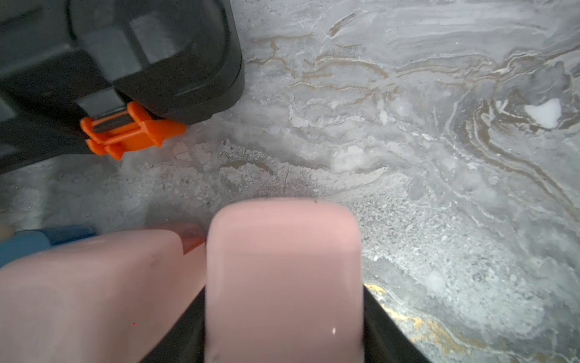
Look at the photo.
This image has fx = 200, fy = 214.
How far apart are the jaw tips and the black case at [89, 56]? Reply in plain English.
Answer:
It measures 12.3 cm.
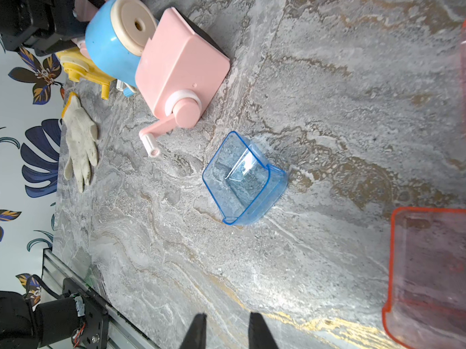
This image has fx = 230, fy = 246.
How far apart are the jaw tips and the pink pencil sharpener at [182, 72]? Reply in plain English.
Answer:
It measures 18.7 cm.
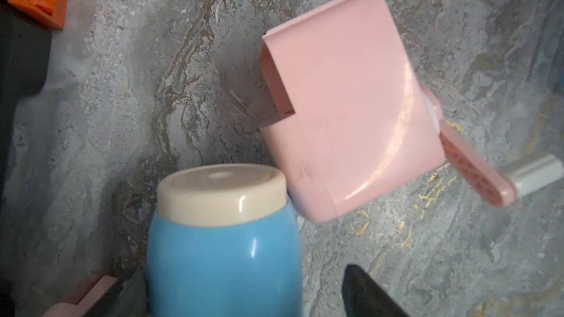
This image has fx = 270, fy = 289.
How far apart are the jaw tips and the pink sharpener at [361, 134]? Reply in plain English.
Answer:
It measures 6.7 cm.
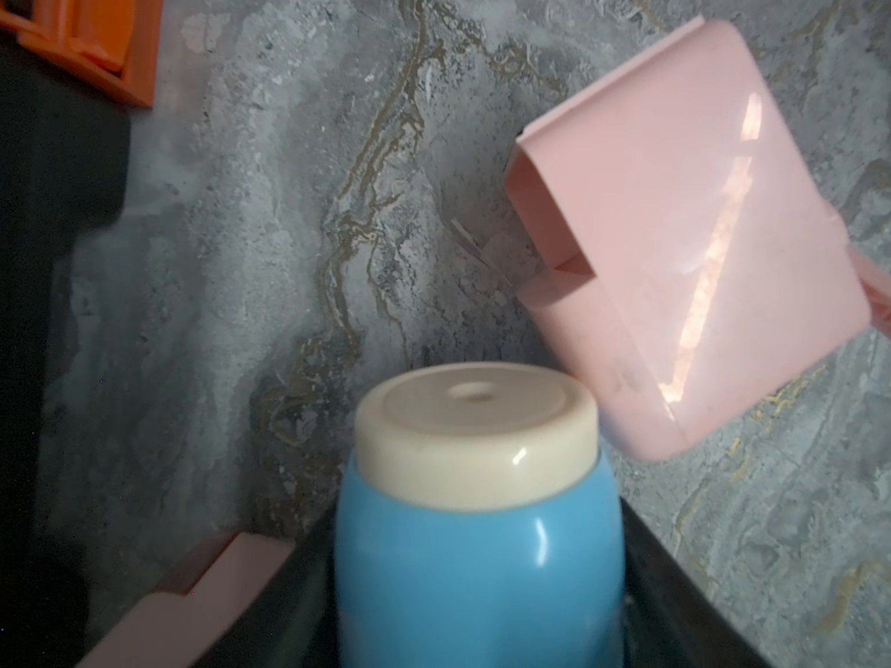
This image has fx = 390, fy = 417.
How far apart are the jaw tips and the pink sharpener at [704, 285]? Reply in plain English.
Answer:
It measures 7.2 cm.
